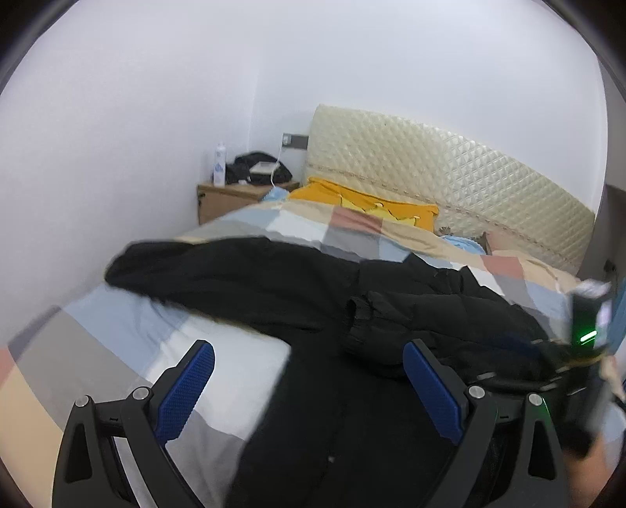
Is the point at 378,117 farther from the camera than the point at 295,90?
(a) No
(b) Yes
a
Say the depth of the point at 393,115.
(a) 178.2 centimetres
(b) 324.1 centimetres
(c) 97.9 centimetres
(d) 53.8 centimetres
c
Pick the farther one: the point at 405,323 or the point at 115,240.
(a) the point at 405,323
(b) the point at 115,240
b
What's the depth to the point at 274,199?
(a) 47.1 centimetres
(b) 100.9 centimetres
b
